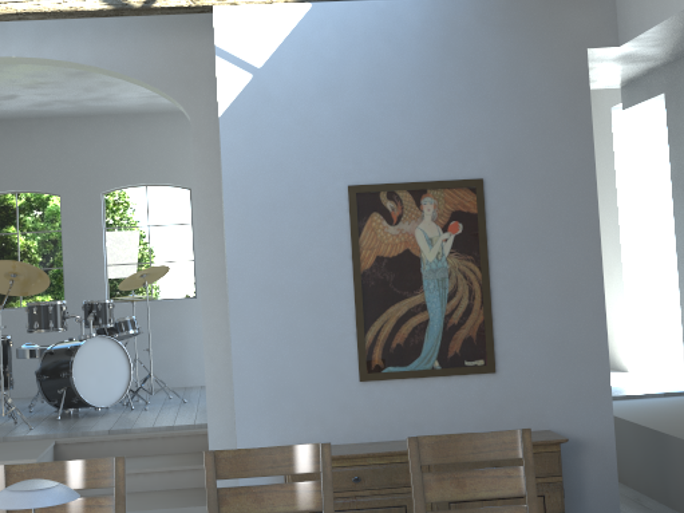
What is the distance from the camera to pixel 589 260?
21.3 feet

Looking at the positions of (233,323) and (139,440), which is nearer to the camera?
(233,323)

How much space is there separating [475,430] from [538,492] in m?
0.50

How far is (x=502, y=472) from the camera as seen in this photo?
174 inches

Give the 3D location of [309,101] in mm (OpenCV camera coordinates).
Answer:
(-173, -836, 6357)

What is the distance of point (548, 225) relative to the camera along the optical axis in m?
6.48

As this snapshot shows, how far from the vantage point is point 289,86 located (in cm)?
635

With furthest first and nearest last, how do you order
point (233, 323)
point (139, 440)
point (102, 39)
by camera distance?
point (139, 440) > point (102, 39) > point (233, 323)

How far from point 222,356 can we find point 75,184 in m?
5.60

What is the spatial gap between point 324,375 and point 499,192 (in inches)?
53.9

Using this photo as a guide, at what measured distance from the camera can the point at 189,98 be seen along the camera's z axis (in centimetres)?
756

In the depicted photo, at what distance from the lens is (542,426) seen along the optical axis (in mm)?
6453

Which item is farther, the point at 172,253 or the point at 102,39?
the point at 172,253

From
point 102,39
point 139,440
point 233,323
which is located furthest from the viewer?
point 139,440

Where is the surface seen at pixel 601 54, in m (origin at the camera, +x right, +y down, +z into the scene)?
(1.47, -1.15, 6.73)

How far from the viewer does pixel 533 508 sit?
4383mm

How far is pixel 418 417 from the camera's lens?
6.38 m

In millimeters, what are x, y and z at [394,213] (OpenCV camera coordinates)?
(280, -231, 6388)

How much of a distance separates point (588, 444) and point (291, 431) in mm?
1604

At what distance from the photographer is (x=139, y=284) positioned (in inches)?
434

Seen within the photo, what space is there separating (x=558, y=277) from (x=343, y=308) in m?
1.18

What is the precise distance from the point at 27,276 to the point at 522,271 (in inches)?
202

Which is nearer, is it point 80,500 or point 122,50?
point 80,500
